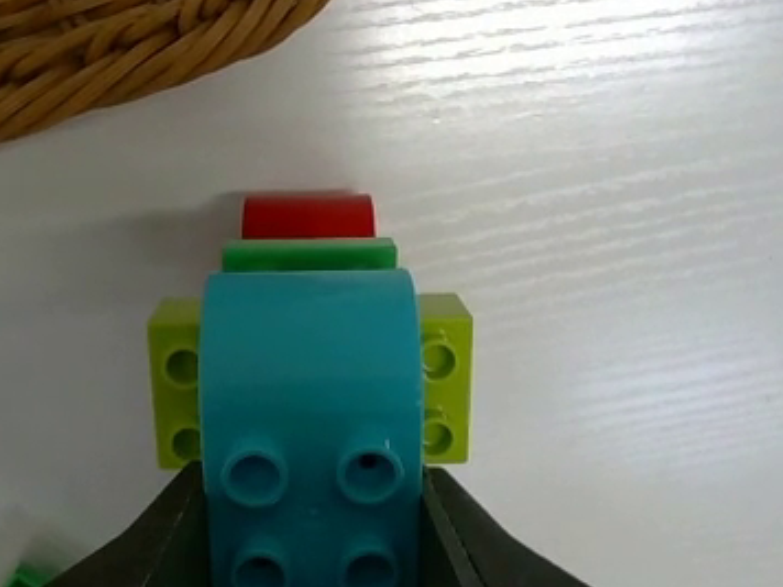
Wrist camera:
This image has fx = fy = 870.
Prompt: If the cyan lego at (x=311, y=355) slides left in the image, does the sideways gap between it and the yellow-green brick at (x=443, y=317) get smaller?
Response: no

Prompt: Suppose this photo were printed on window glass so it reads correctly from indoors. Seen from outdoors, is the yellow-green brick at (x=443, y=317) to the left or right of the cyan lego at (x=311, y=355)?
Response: left

